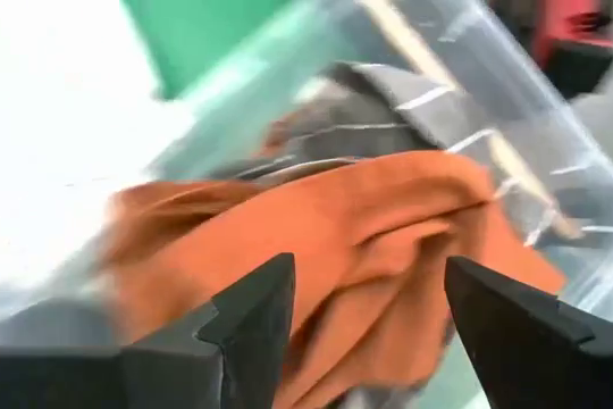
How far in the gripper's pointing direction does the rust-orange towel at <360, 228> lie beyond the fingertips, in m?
0.066

